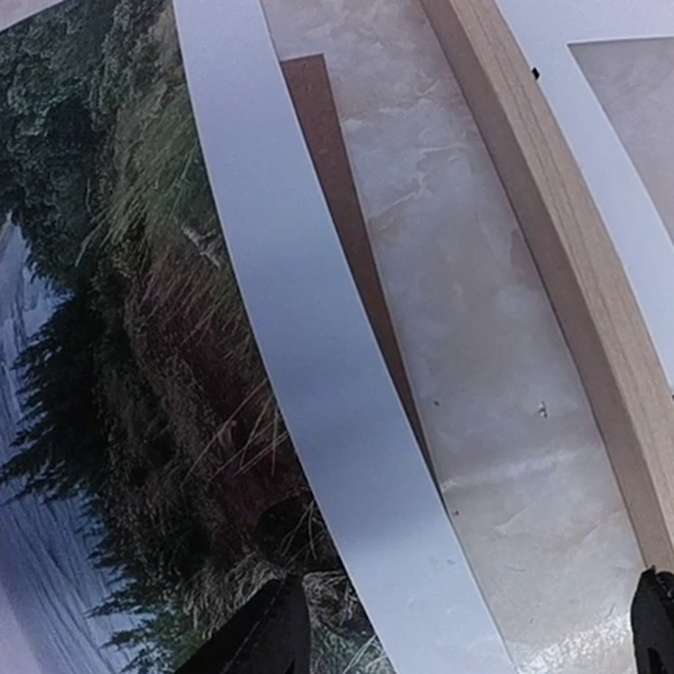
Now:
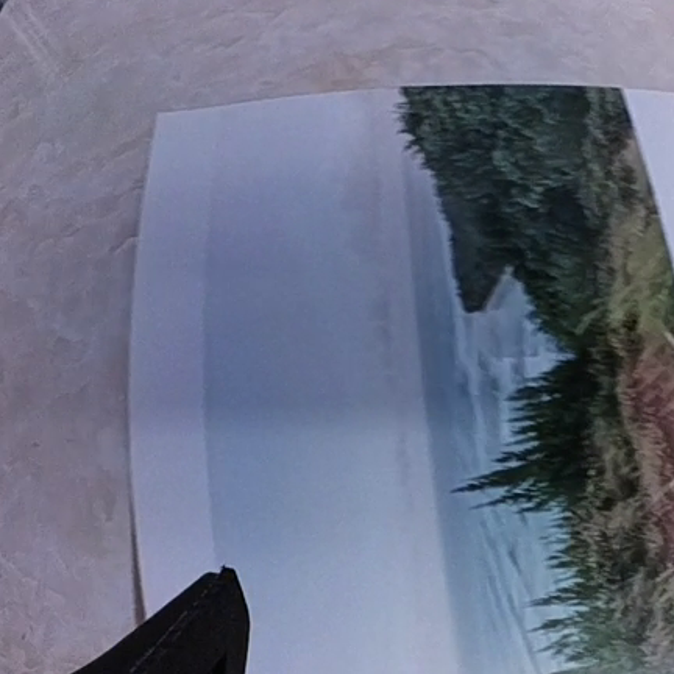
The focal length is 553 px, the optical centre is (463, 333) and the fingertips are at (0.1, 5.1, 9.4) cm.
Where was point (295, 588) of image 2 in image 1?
out of view
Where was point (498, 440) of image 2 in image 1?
[11, 419]
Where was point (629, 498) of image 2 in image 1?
[164, 464]
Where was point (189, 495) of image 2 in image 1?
out of view
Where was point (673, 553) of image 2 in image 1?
[243, 531]
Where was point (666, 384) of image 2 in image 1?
[188, 297]
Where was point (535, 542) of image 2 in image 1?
[71, 536]
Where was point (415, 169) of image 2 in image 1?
out of view
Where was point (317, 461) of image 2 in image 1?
out of view
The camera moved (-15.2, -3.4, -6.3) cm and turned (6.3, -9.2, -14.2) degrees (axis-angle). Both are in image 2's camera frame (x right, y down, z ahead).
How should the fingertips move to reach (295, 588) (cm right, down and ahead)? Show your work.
Match in image 1: out of view, so can't triangulate
Depth ≈ 20.5 cm
Right of the camera ≈ -7.0 cm
Down from the camera ≈ 10.6 cm
From the fingertips = (right, down, depth) - fingertips = (-7.0, 10.6, 20.5) - (0.1, 5.1, 9.4) = (-7.1, 5.5, 11.1) cm
Between the fingers? no
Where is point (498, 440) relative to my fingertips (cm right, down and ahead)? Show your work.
Match in image 1: (11, 419)
Lens distortion: too large to triangulate
Depth ≈ 22.9 cm
Right of the camera = (x - centre x) × depth / focal length = (498 - 463) × 22.9 / 553 = 1.4 cm
Down from the camera = (y - centre y) × depth / focal length = (440 - 333) × 22.9 / 553 = 4.4 cm
From the fingertips = (right, down, depth) - fingertips = (1.4, 4.4, 22.9) - (0.1, 5.1, 9.4) = (1.3, -0.7, 13.5) cm
Between the fingers? no
